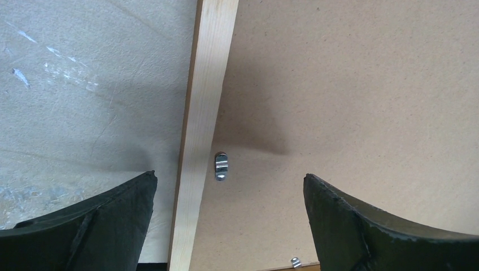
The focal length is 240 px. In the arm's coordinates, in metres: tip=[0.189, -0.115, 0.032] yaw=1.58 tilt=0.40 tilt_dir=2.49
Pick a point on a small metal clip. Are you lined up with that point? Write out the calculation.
Small metal clip: pixel (220, 157)
Spot straight below the gripper: (225, 163)
Offset right in the picture ≈ -0.003 m
Offset up in the picture ≈ 0.004 m
Picture right, in the arm's axes = (cos(yaw), sin(yaw)) = (cos(1.58), sin(1.58)) = (-0.009, 1.000)
Picture up, in the arm's axes = (-sin(yaw), cos(yaw)) = (-1.000, -0.009)
Move = offset right × picture right + offset up × picture up = -0.003 × (-0.009, 1.000) + 0.004 × (-1.000, -0.009) = (-0.004, -0.003) m
Goal = tip + move = (0.189, -0.115) + (-0.004, -0.003) = (0.185, -0.118) m
Distance to move = √((-0.004)² + (-0.003)²) = 0.005 m
Lined up (within 0.02 m)? 0.005 < 0.02, so yes
